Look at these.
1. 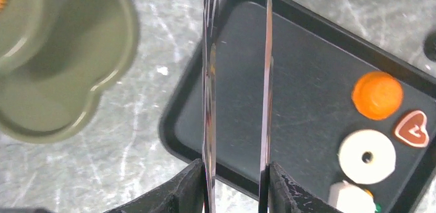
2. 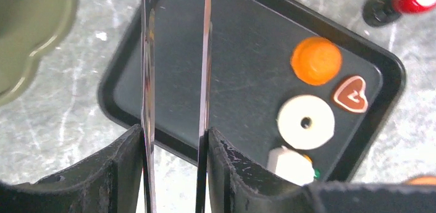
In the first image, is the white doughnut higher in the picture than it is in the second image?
no
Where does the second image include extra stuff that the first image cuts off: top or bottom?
bottom
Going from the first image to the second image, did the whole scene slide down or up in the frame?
up
